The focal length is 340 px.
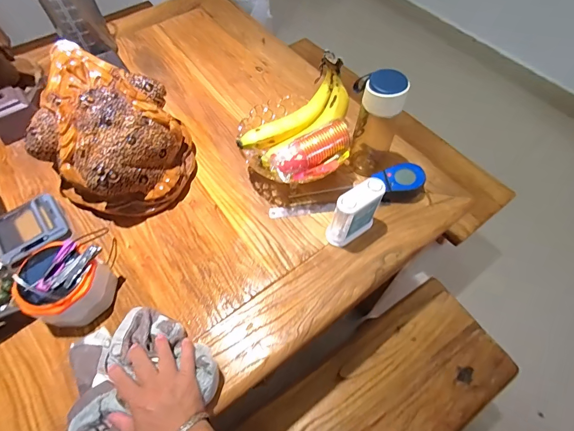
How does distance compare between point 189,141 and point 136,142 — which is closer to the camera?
point 136,142

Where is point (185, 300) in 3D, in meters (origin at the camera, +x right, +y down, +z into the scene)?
(-0.161, 0.134, 0.533)

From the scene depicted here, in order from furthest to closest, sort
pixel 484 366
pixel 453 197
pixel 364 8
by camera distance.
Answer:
pixel 364 8
pixel 484 366
pixel 453 197

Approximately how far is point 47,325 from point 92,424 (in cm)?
17.1

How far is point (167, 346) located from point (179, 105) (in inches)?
20.62

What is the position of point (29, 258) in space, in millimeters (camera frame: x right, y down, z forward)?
(-367, 61, 479)

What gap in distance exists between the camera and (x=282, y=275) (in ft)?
1.821

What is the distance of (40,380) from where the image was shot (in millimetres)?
476

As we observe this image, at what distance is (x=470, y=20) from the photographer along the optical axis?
7.669 feet

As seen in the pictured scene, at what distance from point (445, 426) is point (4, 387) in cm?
77.6

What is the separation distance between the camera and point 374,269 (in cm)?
55.5

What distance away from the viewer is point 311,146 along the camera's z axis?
55.1cm

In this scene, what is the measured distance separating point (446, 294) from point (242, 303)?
0.551 metres

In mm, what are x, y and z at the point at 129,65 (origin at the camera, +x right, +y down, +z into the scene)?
(-384, -366, 819)

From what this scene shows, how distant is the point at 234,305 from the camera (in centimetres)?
53.1

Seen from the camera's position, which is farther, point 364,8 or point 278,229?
point 364,8

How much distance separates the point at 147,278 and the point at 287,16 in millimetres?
2572

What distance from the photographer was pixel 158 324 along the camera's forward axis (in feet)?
1.632

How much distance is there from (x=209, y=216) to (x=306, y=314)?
0.795 feet

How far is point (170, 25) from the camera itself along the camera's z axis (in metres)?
0.902

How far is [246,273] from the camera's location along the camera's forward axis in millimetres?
556

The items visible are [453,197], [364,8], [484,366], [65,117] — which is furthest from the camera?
[364,8]
